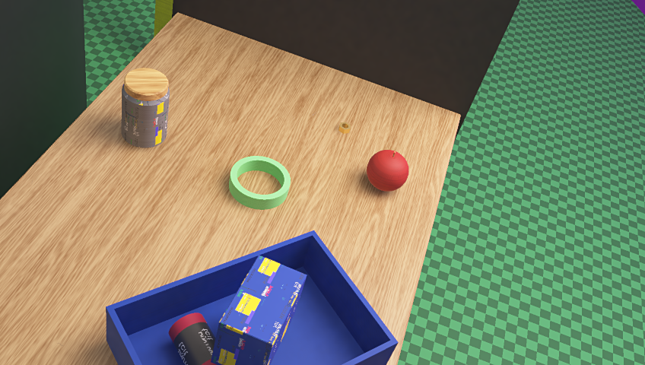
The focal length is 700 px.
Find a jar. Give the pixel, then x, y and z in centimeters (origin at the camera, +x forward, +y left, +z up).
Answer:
[144,107], at (105.9, 27.0, 11.4)

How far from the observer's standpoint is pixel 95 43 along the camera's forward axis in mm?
2435

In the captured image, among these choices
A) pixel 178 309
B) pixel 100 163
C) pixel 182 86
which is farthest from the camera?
pixel 182 86

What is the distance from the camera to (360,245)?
1078 mm

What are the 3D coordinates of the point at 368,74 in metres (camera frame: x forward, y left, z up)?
(1.375, -0.091, 0.212)

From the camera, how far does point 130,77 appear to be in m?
1.063

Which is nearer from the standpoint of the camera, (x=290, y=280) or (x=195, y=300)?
(x=290, y=280)

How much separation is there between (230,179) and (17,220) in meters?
0.310

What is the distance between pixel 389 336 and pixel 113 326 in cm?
33.8

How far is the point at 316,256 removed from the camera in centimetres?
97.9

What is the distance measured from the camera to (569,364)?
1901mm

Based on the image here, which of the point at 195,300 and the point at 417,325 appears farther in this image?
the point at 417,325

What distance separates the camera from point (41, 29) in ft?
4.486

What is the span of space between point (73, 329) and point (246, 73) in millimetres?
614

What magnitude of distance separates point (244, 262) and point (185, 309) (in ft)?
0.328

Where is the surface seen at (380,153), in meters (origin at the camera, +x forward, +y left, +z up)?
(1.148, -0.096, 0.048)

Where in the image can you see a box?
(258, 315)

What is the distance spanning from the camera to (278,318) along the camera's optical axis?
803mm

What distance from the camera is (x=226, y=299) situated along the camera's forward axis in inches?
37.58
